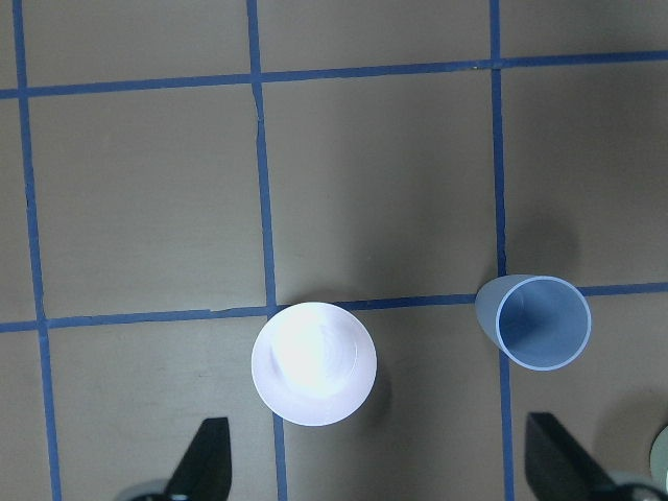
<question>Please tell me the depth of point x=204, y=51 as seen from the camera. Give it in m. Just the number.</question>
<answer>0.471</answer>
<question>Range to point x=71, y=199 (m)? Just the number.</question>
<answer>0.480</answer>
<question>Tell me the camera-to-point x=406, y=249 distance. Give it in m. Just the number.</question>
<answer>0.485</answer>
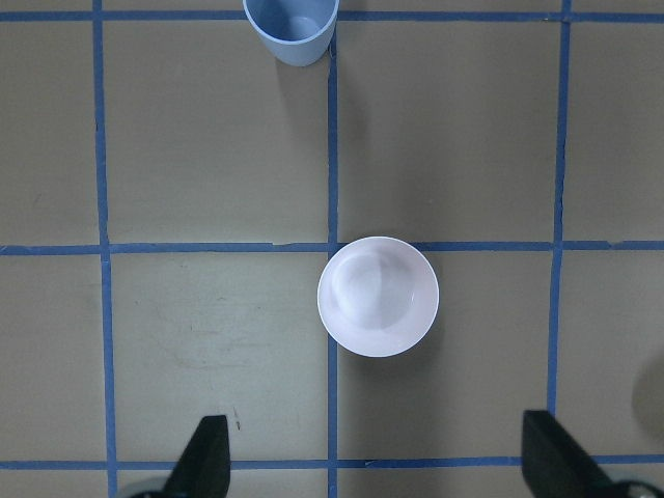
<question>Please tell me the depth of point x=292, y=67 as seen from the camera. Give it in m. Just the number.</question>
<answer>0.481</answer>
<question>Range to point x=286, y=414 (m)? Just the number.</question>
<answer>0.509</answer>
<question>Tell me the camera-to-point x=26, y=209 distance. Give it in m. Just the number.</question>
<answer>0.484</answer>
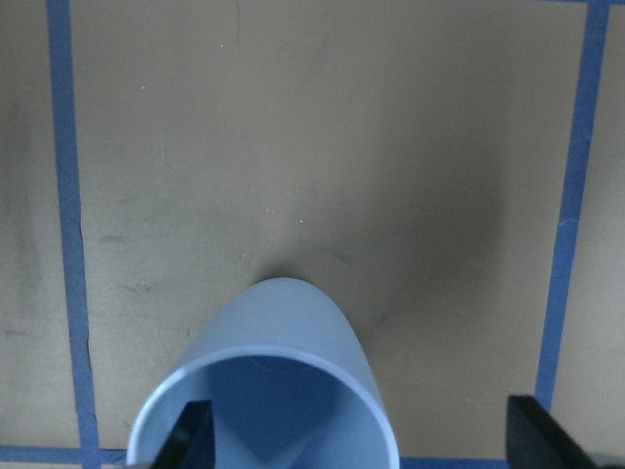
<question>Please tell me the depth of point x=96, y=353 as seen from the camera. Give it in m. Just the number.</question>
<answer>0.238</answer>
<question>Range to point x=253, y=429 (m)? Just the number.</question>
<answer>0.200</answer>
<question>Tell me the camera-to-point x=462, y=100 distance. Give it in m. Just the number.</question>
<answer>0.211</answer>
